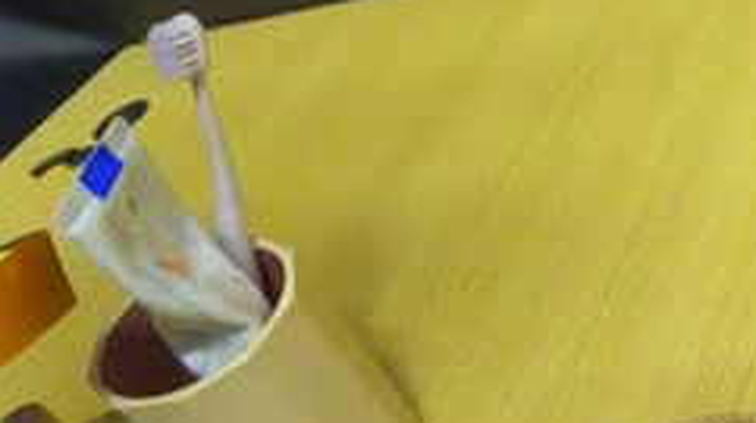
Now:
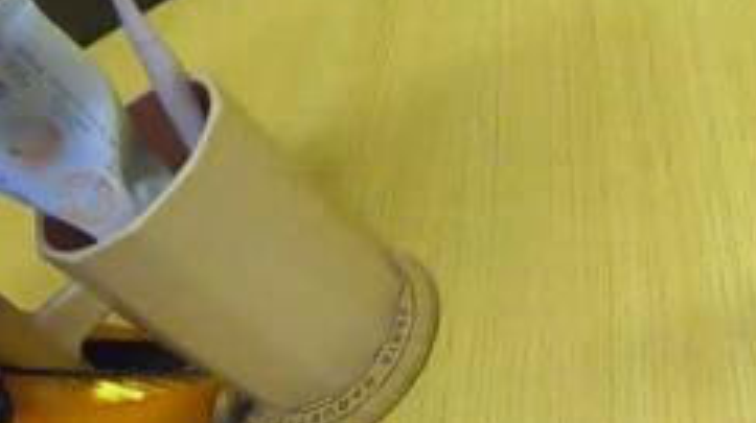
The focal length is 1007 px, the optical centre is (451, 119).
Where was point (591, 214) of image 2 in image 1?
out of view
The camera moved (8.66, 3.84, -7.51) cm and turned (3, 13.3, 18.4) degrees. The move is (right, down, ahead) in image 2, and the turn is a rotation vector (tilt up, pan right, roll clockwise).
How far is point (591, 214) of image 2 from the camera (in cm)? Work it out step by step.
In image 1: out of view, so can't triangulate
Depth by eye ~ 30.2 cm
